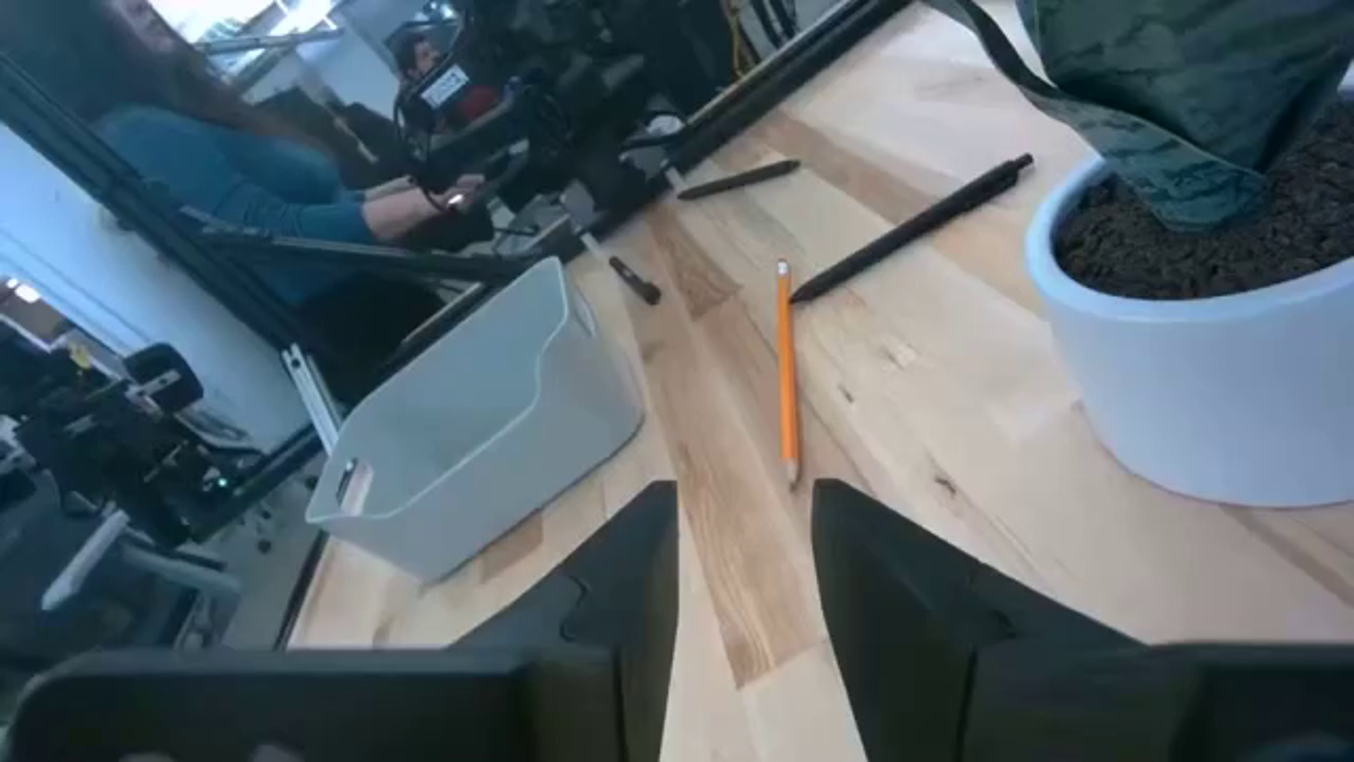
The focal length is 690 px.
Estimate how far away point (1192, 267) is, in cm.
16.9
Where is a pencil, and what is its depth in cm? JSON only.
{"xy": [783, 265], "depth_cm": 43.7}
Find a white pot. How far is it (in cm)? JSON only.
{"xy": [1215, 377], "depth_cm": 16.4}
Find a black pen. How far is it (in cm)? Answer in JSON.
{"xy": [999, 178], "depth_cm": 36.2}
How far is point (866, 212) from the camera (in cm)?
43.3
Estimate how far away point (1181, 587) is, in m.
0.19
